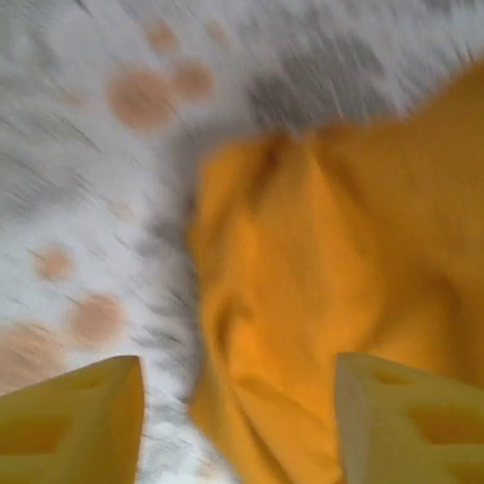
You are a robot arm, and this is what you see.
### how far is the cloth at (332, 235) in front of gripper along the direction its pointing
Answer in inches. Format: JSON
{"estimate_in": 5.8}

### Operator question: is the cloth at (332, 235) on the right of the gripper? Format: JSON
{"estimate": true}

